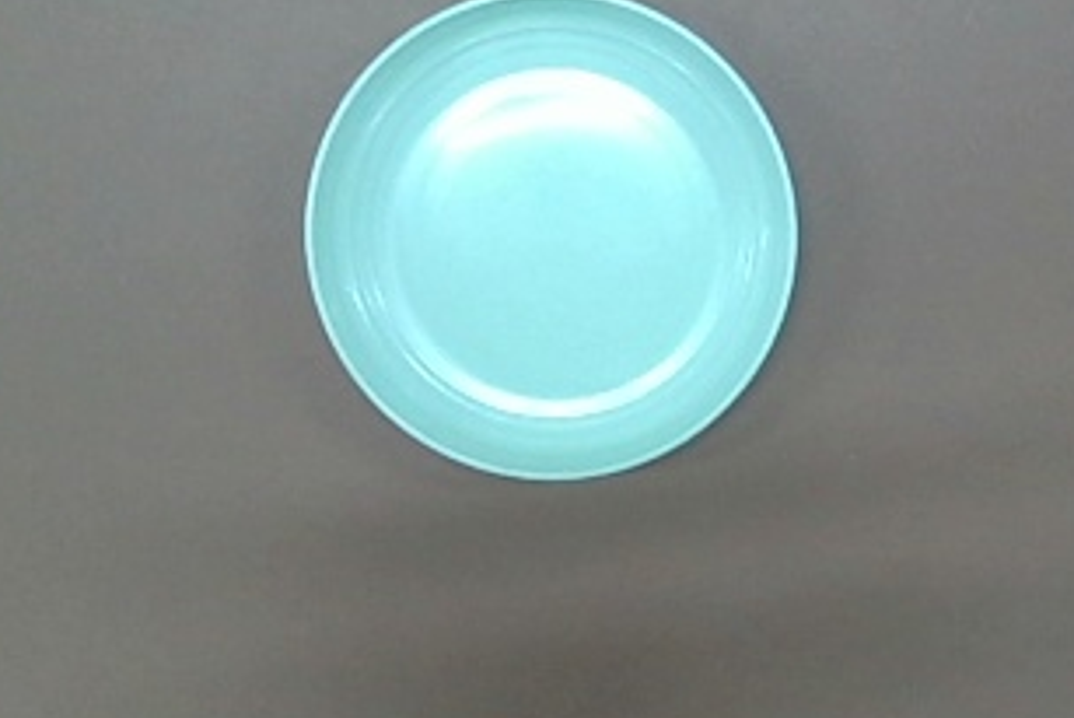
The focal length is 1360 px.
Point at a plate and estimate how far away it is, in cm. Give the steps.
Position in the image: (554, 211)
Edge pixels: (306, 232), (795, 232)
Span in the image = 795 - 306 = 489 px
Real span: about 19.7 cm
Depth = focal length * real span / span in the image = 1360 * 19.7 / 489 = 54.8 cm
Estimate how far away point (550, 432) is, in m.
0.564
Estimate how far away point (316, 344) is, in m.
0.574
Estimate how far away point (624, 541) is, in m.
0.584
